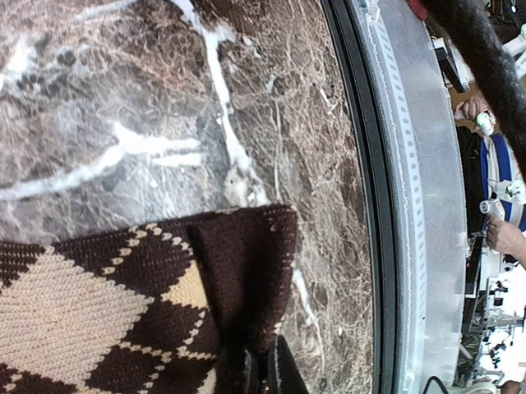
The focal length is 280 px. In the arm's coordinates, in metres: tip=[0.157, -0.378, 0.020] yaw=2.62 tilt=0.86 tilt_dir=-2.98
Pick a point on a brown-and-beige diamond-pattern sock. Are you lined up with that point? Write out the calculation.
Brown-and-beige diamond-pattern sock: at (130, 311)
Where the gripper would land if it went straight down: (246, 340)
Offset right in the picture ≈ -0.045 m
Offset up in the picture ≈ 0.020 m
Picture right, in the arm's axes = (cos(yaw), sin(yaw)) = (cos(2.62), sin(2.62)) = (-0.867, 0.498)
Picture up, in the arm's axes = (-sin(yaw), cos(yaw)) = (-0.498, -0.867)
Move = offset right · picture right + offset up · picture up = -0.045 · (-0.867, 0.498) + 0.020 · (-0.498, -0.867) = (0.029, -0.040) m
New position = tip + move = (0.157, -0.378) + (0.029, -0.040) = (0.186, -0.418) m
Distance to move = √(0.029² + (-0.040)²) = 0.049 m
Lined up (within 0.02 m)? 0.049 ≥ 0.02, so no
